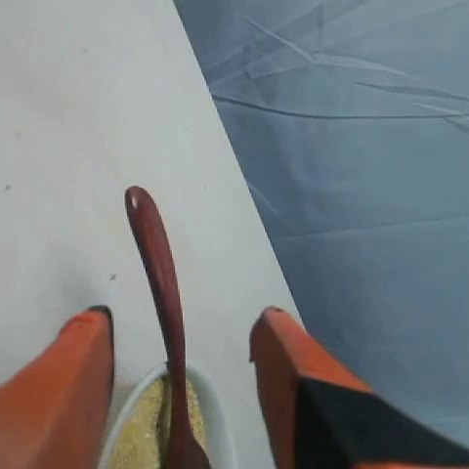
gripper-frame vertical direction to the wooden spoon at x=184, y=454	down
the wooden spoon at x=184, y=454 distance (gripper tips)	13 cm
